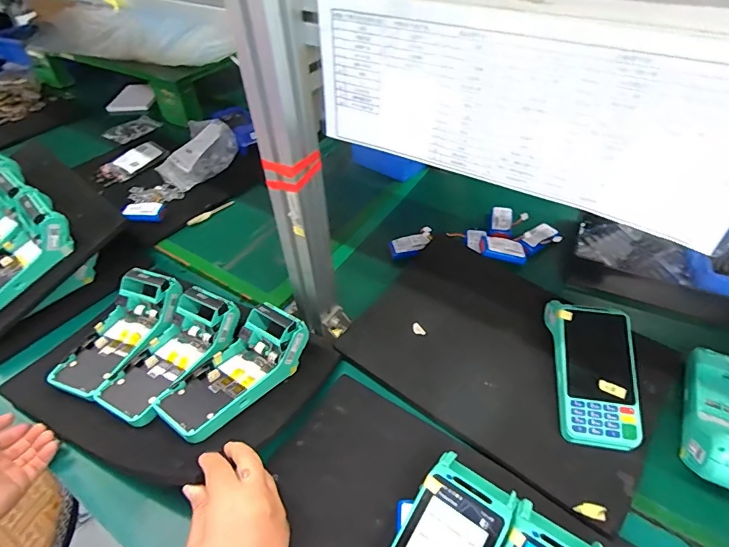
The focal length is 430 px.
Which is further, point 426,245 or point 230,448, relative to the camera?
point 426,245

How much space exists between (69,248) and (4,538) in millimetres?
482

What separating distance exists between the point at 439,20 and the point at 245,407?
1.343 ft

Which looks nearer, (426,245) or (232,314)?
(232,314)

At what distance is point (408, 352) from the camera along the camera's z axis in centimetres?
54.1

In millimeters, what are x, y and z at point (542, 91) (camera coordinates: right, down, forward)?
(112, -115, 268)

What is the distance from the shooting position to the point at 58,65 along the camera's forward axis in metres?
1.263

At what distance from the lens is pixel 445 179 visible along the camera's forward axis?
81.6 cm

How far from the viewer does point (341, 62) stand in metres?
0.335

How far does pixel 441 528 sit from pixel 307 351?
0.809 ft

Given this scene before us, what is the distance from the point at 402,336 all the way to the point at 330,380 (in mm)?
107

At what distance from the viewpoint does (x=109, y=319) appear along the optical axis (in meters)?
0.573

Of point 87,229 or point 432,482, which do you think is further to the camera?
point 87,229

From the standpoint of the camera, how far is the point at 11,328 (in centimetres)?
59.0

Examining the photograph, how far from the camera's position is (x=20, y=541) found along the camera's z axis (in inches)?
26.63

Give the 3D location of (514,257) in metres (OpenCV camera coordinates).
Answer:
(0.222, -0.024, 0.632)

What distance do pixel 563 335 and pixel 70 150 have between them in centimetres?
115.0

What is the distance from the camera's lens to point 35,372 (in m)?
0.541

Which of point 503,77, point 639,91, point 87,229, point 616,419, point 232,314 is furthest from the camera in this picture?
point 87,229

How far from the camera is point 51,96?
120.0cm

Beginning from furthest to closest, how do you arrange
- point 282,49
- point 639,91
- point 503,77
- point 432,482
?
point 432,482 → point 282,49 → point 503,77 → point 639,91

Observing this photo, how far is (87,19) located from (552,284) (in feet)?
4.425

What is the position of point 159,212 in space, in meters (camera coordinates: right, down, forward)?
(-0.362, -0.108, 0.750)
